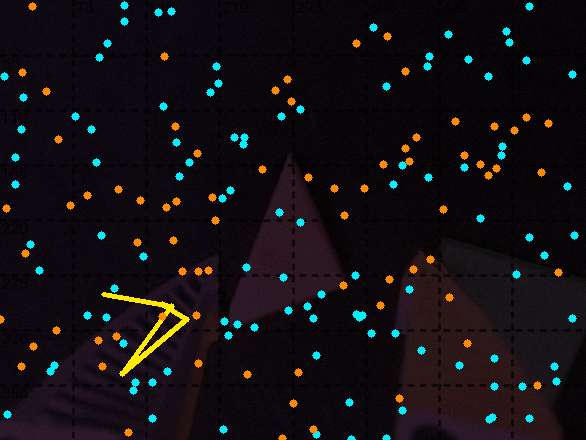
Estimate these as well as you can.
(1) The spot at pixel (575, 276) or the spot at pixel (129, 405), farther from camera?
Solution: the spot at pixel (575, 276)
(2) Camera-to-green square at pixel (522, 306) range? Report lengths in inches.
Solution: 4.6 in
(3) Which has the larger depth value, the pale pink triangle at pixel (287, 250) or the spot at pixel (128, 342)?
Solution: the pale pink triangle at pixel (287, 250)
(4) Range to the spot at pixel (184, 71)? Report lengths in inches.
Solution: 4.6 in
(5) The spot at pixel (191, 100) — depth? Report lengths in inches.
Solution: 4.7 in
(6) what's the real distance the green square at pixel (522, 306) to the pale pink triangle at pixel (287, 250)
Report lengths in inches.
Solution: 2.0 in
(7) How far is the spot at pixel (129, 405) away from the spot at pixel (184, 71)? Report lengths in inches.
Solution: 2.9 in
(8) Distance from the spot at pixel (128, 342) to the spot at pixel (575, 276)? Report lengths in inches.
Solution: 3.8 in
